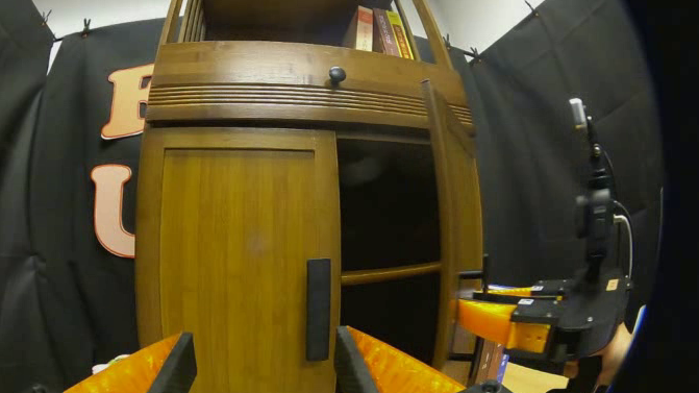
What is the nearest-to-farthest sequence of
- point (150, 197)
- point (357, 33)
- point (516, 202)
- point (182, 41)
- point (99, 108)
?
point (150, 197), point (182, 41), point (357, 33), point (99, 108), point (516, 202)

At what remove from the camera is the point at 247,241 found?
0.388 metres

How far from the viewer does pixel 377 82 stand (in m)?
0.479

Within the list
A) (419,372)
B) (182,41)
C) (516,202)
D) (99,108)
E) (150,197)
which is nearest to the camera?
(419,372)

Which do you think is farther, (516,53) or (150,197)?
(516,53)

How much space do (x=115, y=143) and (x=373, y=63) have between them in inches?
34.26

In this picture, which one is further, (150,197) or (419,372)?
(150,197)

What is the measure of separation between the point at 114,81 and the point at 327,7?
2.602 ft

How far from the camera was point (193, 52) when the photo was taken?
40.7 cm

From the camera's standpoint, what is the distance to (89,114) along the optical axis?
86.2 cm

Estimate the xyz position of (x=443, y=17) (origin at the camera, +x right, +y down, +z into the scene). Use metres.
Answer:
(0.859, -1.582, 2.247)

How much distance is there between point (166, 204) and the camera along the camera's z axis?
0.372 m

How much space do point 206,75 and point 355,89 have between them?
214mm

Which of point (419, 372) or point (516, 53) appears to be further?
point (516, 53)

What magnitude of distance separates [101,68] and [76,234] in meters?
0.721

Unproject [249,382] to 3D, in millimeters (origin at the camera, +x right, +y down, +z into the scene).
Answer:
(-113, 278, 358)

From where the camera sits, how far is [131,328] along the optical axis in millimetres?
838

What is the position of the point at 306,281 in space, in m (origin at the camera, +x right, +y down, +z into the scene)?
(-0.045, 0.111, 0.366)

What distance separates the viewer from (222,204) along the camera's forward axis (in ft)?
1.272

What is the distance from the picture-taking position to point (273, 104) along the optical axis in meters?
0.415

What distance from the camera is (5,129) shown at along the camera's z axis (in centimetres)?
66.9

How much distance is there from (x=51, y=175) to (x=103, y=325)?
64.5 centimetres

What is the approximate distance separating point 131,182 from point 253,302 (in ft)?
2.420
